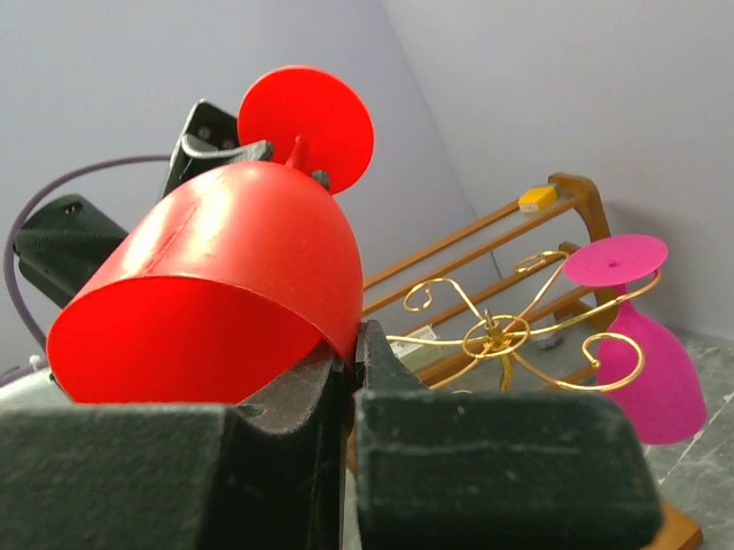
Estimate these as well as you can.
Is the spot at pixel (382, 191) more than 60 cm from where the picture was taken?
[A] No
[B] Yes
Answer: [B]
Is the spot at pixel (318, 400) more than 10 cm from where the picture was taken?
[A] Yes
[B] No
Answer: [B]
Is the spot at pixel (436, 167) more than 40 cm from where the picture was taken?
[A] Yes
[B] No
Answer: [A]
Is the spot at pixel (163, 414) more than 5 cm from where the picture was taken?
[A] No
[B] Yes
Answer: [A]
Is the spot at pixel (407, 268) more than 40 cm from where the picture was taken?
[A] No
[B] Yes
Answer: [B]
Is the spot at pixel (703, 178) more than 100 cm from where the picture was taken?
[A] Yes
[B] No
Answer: [B]
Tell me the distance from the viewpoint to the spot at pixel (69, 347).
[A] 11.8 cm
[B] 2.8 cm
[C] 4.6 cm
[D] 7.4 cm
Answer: [A]
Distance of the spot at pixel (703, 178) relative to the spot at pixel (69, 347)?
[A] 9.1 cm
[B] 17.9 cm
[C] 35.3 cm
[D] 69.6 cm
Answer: [D]
